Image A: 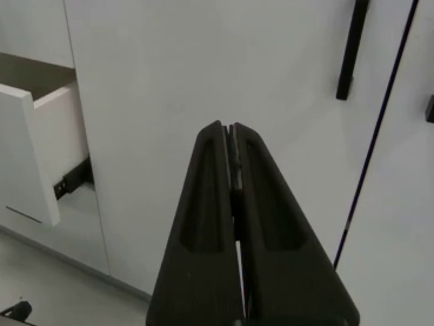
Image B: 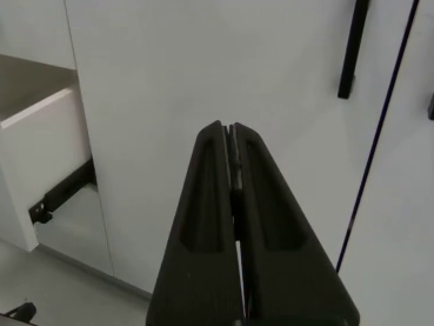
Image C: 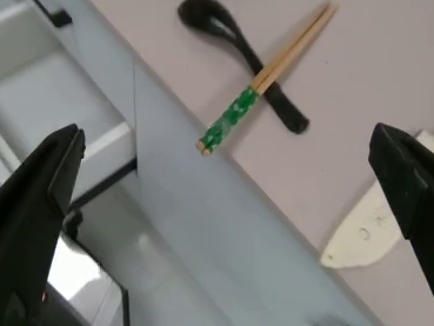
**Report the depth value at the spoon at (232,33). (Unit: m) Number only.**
0.341

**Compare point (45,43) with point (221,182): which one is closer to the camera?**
point (221,182)

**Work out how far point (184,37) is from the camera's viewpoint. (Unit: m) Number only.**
0.364

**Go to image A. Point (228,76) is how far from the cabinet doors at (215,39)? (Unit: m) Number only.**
0.046

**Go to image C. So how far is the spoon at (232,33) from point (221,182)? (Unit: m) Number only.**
0.182

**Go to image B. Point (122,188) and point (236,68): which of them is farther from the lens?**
point (122,188)

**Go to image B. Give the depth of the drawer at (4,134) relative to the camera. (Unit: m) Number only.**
0.474

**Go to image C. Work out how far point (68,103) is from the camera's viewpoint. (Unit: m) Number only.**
0.765

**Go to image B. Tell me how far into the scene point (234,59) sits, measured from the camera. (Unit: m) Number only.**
0.443

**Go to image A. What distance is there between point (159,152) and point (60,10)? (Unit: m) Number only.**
0.234

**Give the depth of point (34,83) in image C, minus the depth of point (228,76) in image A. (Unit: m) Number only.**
0.311

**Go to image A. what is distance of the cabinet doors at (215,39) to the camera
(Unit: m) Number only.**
0.437

